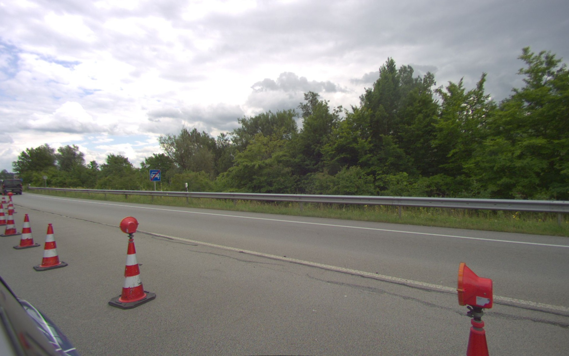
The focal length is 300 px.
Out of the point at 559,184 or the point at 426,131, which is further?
the point at 426,131

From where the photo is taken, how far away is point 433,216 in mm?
11199

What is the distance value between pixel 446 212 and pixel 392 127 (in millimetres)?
7618

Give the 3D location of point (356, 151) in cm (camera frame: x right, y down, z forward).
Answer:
(454, -147, 1766)

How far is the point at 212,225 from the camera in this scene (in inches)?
378

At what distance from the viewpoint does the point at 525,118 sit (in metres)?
12.1

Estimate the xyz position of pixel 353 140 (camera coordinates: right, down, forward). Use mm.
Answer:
(4200, -2046, 16923)

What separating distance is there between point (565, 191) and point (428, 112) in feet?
23.4

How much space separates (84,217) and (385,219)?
12.2 m

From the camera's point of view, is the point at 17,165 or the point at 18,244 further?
the point at 17,165

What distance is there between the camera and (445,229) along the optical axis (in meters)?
8.02

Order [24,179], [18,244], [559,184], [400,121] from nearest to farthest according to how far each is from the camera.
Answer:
[18,244] → [559,184] → [400,121] → [24,179]

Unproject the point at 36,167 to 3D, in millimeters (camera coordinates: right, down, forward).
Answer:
(-57847, -2183, 70301)

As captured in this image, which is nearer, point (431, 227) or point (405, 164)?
point (431, 227)

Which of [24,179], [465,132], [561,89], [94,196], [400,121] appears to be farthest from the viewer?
[24,179]

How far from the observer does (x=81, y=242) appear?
24.0 ft

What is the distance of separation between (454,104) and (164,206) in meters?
16.9

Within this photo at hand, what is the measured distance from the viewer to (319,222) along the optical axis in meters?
10.1

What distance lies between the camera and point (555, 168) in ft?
42.3

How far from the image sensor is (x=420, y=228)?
8.29m

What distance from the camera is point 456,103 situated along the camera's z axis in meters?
13.6

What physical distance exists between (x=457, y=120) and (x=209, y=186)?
16130 mm

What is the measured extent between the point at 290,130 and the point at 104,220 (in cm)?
1559
